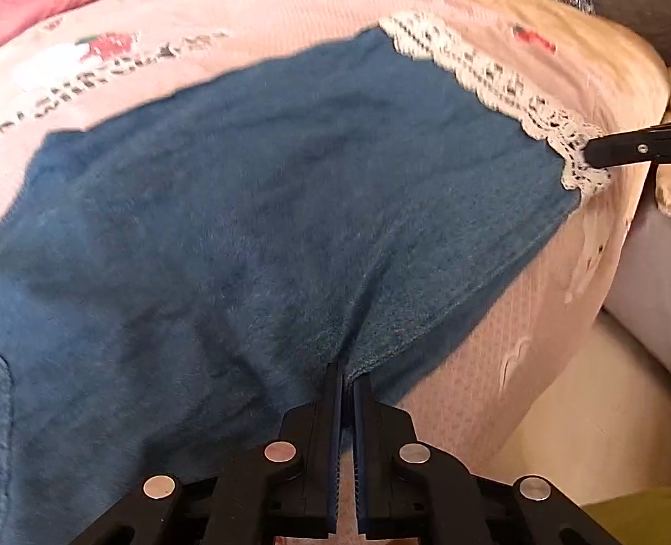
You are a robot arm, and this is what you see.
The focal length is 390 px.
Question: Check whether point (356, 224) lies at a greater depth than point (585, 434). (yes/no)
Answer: no

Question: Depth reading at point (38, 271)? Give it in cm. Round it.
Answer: From the viewpoint of this photo, point (38, 271) is 13 centimeters away.

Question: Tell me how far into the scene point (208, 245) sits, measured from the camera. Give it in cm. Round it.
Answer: In this image, the depth of point (208, 245) is roughly 14 centimeters.

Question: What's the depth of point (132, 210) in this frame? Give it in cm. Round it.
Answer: The picture puts point (132, 210) at a depth of 15 centimeters.

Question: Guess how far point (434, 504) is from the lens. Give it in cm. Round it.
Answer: From the look of it, point (434, 504) is 6 centimeters from the camera.

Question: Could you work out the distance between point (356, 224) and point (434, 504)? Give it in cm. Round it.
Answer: The Euclidean distance from point (356, 224) to point (434, 504) measures 11 centimeters.

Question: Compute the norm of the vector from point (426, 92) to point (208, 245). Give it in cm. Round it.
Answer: The direct distance between point (426, 92) and point (208, 245) works out to 15 centimeters.

